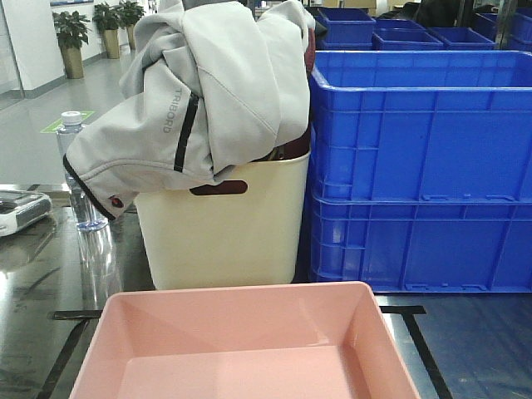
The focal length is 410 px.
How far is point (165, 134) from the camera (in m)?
0.418
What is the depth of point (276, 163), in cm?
54.1
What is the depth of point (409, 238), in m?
0.610
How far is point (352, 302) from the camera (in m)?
0.527
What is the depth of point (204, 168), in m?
0.433
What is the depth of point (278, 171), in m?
0.541
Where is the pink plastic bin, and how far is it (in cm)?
(338, 331), 54.5 cm
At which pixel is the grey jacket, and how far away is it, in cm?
(209, 89), 41.1 cm
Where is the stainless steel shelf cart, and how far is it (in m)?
(51, 274), 0.699 m
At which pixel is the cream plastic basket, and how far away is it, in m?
(254, 236), 0.586 m
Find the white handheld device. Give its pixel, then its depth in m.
(17, 210), 0.786 m
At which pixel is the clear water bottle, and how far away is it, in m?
(71, 125), 0.739 m
